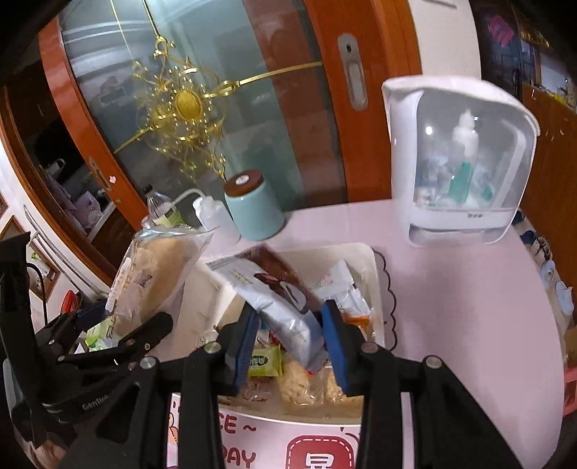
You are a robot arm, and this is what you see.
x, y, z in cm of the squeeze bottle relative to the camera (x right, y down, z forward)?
(-16.6, -6.9, 45.9)
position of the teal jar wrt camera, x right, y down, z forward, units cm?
(-7.4, -7.9, 44.0)
